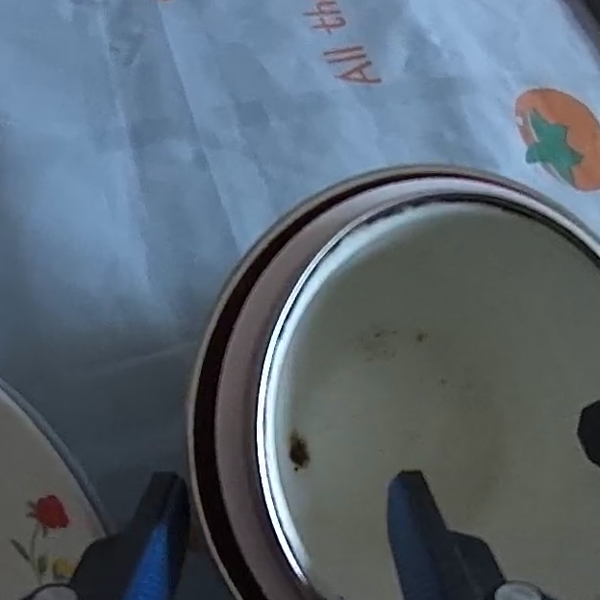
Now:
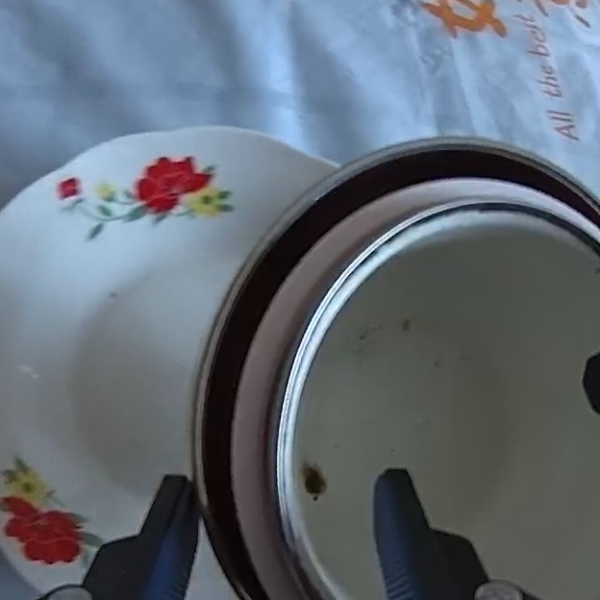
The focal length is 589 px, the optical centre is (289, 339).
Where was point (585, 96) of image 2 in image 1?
[386, 13]
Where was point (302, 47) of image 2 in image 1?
out of view
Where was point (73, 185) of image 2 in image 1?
out of view
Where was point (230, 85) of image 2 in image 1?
out of view
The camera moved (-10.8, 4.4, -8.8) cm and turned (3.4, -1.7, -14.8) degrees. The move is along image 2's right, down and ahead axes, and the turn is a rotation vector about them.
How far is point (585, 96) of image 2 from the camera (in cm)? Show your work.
Match in image 1: (386, 13)
Lens distortion: too large to triangulate
Depth by eye ≈ 32.2 cm
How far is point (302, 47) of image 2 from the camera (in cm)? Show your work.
Match in image 1: out of view, so can't triangulate
Depth by eye ≈ 28.1 cm
